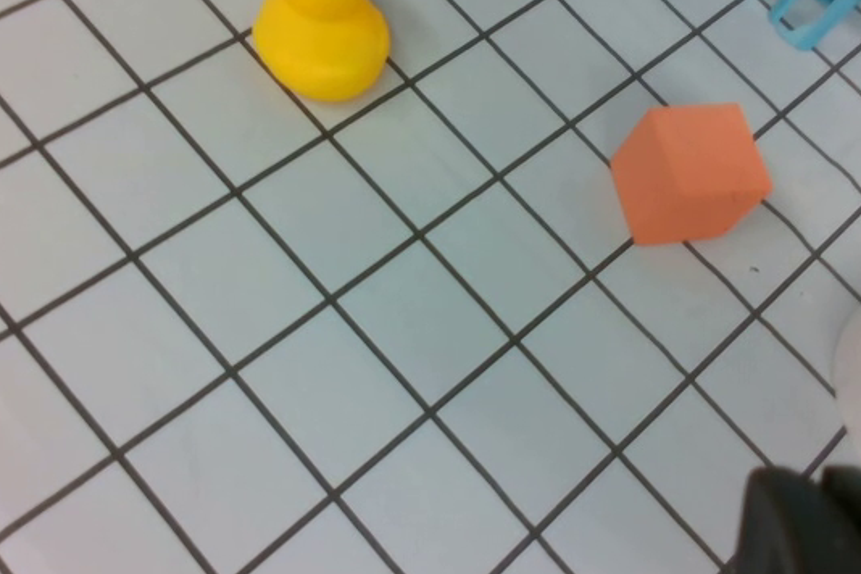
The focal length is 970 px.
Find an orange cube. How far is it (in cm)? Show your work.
Location: (687, 173)
Endpoints: (617, 195), (756, 149)
Apparent span = √((756 - 617)² + (195 - 149)²) = 146 px
Actual span ≈ 5.0 cm
Distance from the camera = focal length × actual span / apparent span = 970 × 5.0 / 146 = 33.2 cm
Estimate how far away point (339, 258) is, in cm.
33.1
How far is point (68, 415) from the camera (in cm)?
29.1
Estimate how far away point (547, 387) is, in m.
0.326
